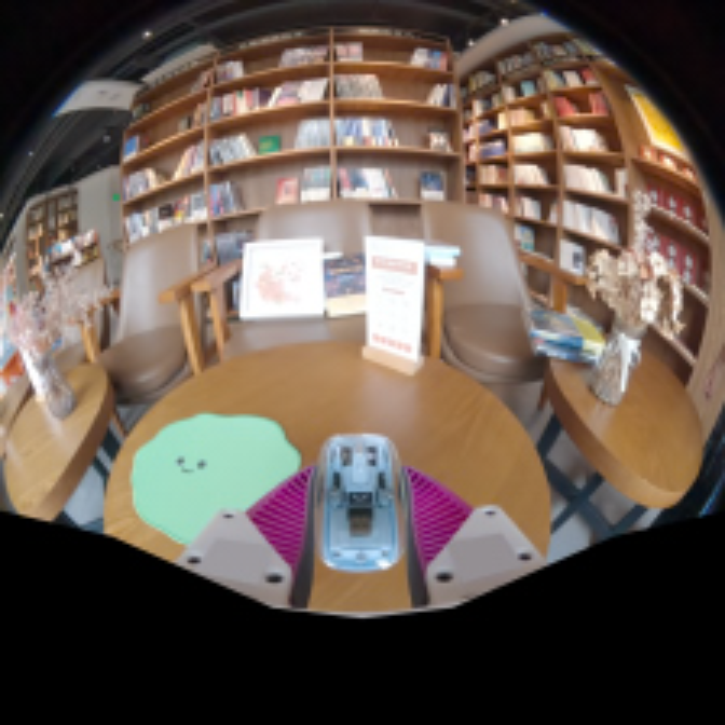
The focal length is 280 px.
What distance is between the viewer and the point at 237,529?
8.3cm

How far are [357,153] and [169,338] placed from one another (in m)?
1.663

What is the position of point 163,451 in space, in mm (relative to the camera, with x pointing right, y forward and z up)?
(-287, 315, -129)

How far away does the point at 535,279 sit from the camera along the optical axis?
2.474m

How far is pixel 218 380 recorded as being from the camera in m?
0.472

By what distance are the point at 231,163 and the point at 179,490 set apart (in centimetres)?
196.7

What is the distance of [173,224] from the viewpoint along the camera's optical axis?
1613 millimetres

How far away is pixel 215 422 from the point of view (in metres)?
0.378

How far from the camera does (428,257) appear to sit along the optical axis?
74.4cm

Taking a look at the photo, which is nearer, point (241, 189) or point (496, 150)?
point (241, 189)

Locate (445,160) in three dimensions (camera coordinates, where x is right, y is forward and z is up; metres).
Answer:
(0.621, 1.671, 1.522)

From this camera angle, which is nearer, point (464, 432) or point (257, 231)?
point (464, 432)

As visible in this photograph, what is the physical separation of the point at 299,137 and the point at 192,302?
1425mm

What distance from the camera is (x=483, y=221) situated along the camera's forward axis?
1024 mm

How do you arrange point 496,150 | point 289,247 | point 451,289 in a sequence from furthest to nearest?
point 496,150, point 451,289, point 289,247

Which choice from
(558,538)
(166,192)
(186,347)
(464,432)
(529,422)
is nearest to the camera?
(464,432)

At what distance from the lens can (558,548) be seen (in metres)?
0.553

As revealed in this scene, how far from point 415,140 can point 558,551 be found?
8.357 ft

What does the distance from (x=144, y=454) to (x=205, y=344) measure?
29.63 inches

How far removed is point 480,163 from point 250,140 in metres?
2.886

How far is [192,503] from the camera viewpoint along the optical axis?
0.835 ft

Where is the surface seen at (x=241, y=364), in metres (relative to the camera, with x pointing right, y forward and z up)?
(-0.238, 0.519, -0.005)

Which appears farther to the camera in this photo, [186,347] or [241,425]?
[186,347]
